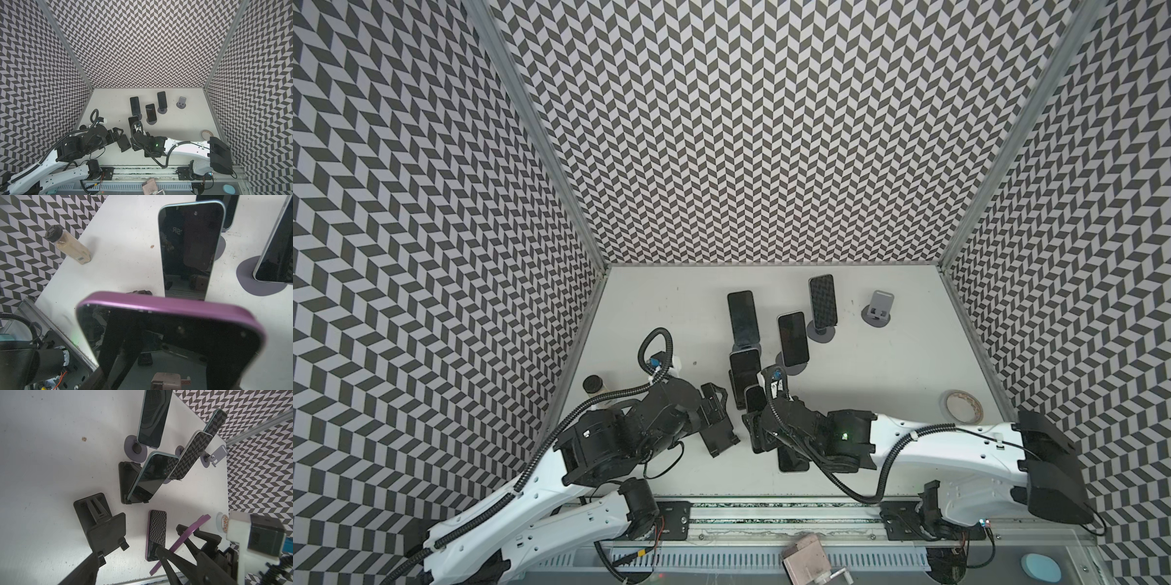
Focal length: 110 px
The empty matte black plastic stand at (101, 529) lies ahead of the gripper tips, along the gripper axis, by 3 in.
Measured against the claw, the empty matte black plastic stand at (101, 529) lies left.
